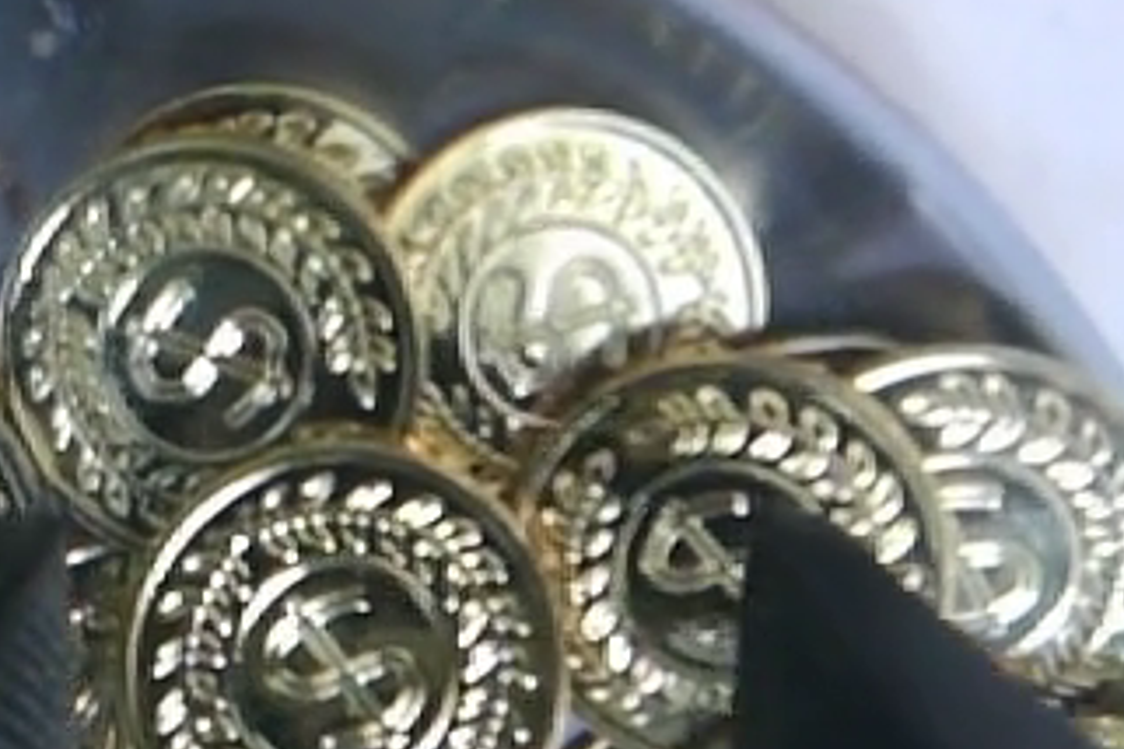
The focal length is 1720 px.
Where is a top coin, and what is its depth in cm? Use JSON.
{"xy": [569, 243], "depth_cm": 13.1}
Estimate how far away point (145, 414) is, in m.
0.129
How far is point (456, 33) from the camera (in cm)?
13.2
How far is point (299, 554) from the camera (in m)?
0.127
